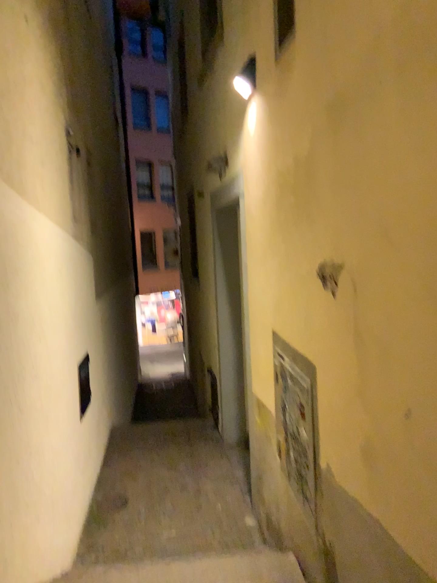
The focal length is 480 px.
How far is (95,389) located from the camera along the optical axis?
15.9 ft

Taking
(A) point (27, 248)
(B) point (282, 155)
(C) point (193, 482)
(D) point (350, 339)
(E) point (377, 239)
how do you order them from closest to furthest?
(E) point (377, 239), (D) point (350, 339), (B) point (282, 155), (A) point (27, 248), (C) point (193, 482)

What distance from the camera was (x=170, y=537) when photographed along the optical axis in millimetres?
3934

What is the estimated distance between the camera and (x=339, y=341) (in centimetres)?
177

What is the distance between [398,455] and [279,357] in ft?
4.24

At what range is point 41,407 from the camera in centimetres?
286

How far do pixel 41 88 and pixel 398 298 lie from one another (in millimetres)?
2859

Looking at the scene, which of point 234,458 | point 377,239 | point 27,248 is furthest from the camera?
point 234,458

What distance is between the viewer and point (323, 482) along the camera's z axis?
2041 millimetres

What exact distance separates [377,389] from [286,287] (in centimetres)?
105

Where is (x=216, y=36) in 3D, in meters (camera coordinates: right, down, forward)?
(-0.01, -2.33, 4.53)

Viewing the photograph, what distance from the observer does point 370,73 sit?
1383 millimetres

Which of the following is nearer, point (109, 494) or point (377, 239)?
point (377, 239)

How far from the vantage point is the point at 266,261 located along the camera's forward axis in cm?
302

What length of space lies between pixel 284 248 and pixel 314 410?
0.83 m

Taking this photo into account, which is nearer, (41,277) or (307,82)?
(307,82)

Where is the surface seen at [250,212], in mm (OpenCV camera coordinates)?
(234, -521, 3438)

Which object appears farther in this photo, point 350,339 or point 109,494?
point 109,494

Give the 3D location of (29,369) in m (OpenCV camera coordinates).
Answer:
(-1.02, 0.45, 2.62)

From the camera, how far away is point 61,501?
3260mm

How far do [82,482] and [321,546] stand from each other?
101 inches

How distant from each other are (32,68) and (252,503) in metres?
3.43

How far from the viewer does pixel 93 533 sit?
4078 millimetres
